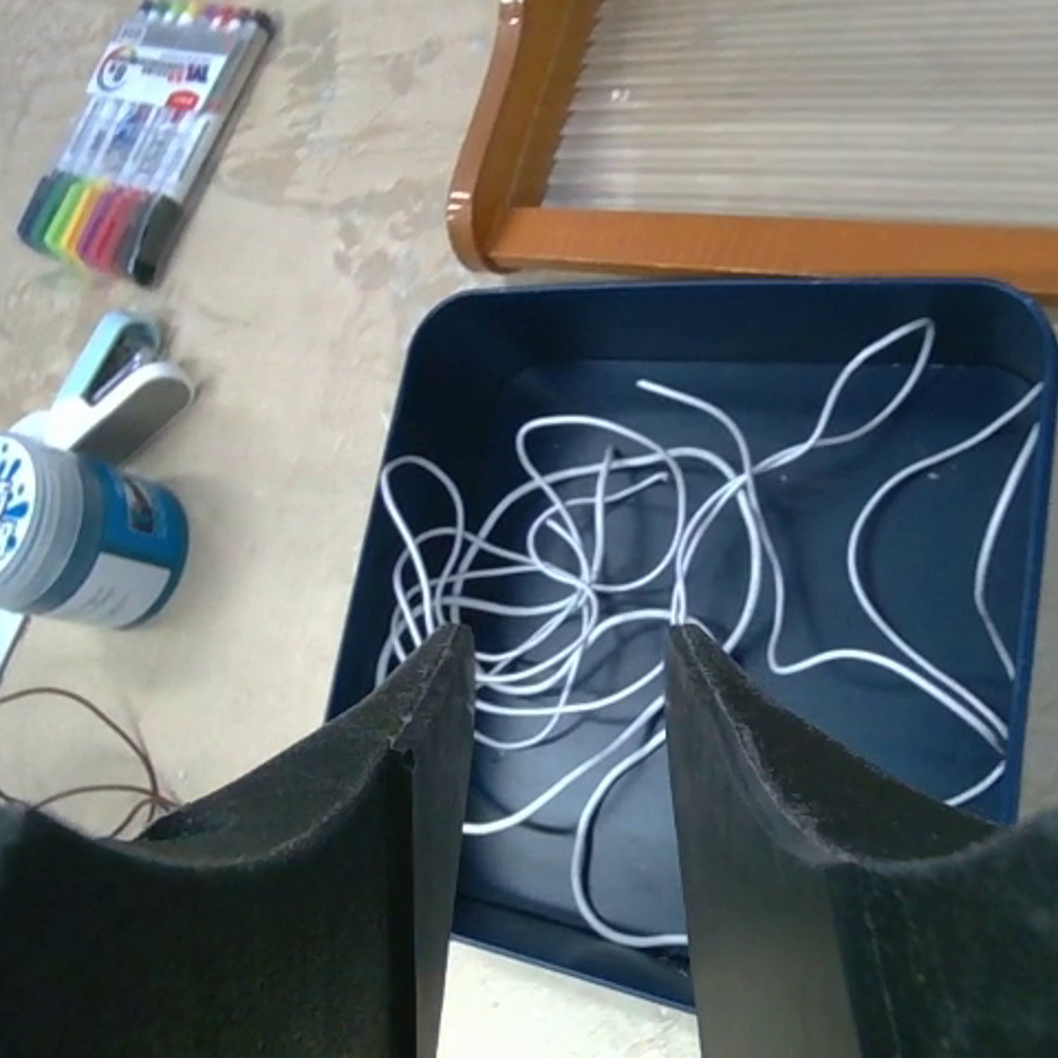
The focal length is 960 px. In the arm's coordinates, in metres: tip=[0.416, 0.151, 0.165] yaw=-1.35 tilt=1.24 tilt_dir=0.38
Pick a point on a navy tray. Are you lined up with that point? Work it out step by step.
Navy tray: at (523, 351)
Going straight down, the gripper lands at: (784, 738)
Offset right in the picture ≈ -0.075 m
Offset up in the picture ≈ 0.131 m
Picture right, in the arm's axes = (cos(yaw), sin(yaw)) = (cos(-1.35), sin(-1.35)) = (0.219, -0.976)
Picture up, in the arm's axes = (-sin(yaw), cos(yaw)) = (0.976, 0.219)
Move = offset right × picture right + offset up × picture up = -0.075 × (0.219, -0.976) + 0.131 × (0.976, 0.219) = (0.111, 0.102) m
Target = tip + move = (0.416, 0.151) + (0.111, 0.102) = (0.527, 0.253) m
Length of the move = √(0.111² + 0.102²) = 0.151 m
Lined up (within 0.02 m)? 0.151 ≥ 0.02, so no
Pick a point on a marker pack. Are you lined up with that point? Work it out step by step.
Marker pack: at (166, 89)
Going straight down, the gripper lands at: (784, 738)
Offset right in the picture ≈ -0.268 m
Offset up in the picture ≈ 0.313 m
Picture right, in the arm's axes = (cos(yaw), sin(yaw)) = (cos(-1.35), sin(-1.35)) = (0.219, -0.976)
Picture up, in the arm's axes = (-sin(yaw), cos(yaw)) = (0.976, 0.219)
Move = offset right × picture right + offset up × picture up = -0.268 × (0.219, -0.976) + 0.313 × (0.976, 0.219) = (0.247, 0.330) m
Target = tip + move = (0.416, 0.151) + (0.247, 0.330) = (0.663, 0.481) m
Length of the move = √(0.247² + 0.330²) = 0.412 m
Lined up (within 0.02 m)? 0.412 ≥ 0.02, so no
